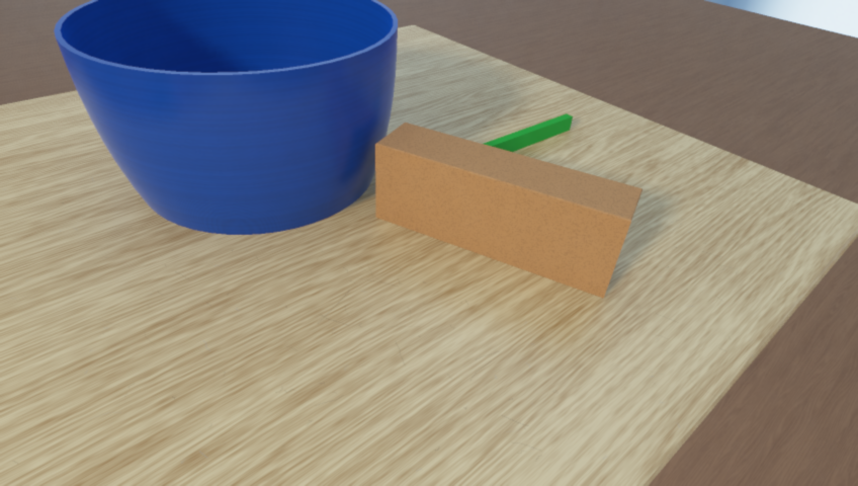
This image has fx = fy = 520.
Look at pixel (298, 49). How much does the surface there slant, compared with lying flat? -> ~83°
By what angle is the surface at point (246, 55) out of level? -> ~83°
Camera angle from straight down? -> ~52°
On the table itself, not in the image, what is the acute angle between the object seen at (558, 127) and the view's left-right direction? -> ~39°
